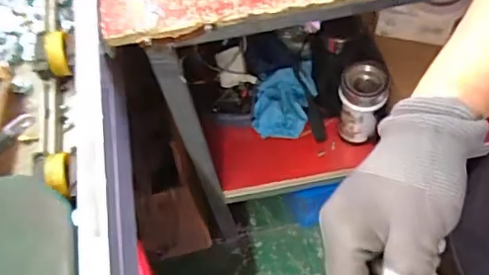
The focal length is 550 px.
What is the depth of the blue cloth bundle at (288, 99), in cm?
106.1
